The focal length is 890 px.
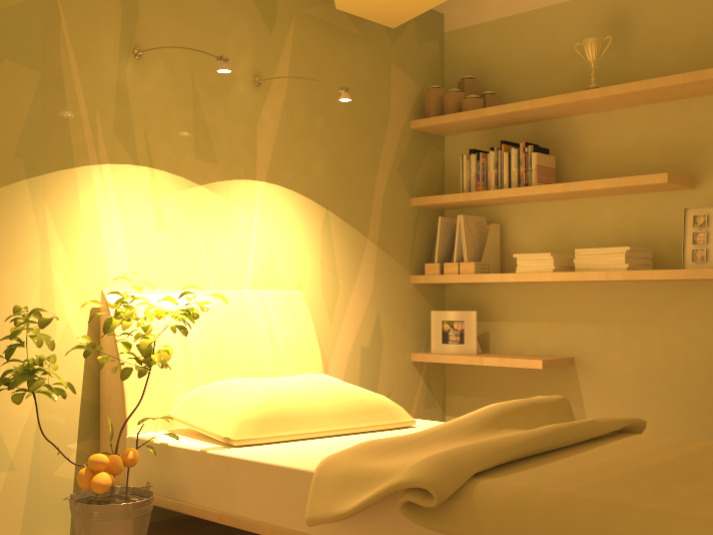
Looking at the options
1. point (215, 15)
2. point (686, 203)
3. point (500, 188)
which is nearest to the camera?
point (215, 15)

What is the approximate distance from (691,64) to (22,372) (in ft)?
10.2

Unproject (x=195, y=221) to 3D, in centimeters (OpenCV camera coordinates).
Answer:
(-65, -18, 355)

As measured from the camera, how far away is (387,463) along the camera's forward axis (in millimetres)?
2344

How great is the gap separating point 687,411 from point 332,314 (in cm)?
162

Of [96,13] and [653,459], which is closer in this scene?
[653,459]

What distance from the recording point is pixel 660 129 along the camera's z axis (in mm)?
4083

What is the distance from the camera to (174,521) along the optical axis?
11.1ft

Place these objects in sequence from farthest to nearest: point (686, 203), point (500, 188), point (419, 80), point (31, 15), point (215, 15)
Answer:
point (419, 80)
point (500, 188)
point (686, 203)
point (215, 15)
point (31, 15)

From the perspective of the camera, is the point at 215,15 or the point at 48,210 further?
the point at 215,15

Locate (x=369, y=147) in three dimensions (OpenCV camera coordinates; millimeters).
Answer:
(60, -587, 4378)

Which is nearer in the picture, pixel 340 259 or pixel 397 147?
pixel 340 259

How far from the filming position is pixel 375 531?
2281 millimetres

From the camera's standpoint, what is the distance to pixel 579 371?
4304 mm

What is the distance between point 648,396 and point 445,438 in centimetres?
178

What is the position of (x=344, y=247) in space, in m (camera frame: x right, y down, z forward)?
(-0.06, -0.09, 4.23)

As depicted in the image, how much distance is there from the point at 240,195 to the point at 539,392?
181 cm

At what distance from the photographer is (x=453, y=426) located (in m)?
2.72

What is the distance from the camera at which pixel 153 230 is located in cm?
339

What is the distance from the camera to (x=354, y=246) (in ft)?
14.0

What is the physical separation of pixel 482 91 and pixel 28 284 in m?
2.66

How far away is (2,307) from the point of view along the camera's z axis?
2919 mm

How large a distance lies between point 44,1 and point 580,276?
8.11ft
